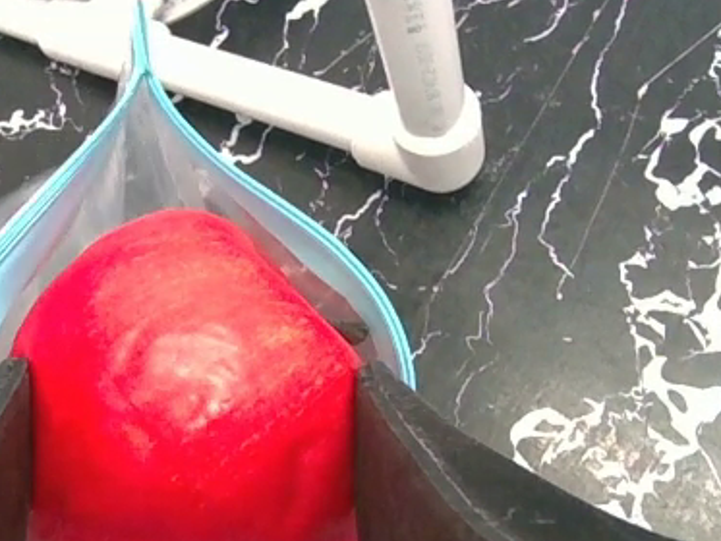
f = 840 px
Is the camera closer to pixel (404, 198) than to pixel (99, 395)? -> No
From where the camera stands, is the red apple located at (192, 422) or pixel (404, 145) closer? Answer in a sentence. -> When the red apple located at (192, 422) and pixel (404, 145) are compared by distance to the camera, the closer is the red apple located at (192, 422).
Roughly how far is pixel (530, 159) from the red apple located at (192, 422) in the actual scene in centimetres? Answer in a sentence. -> Pixel (530, 159) and the red apple located at (192, 422) are 27.1 cm apart.
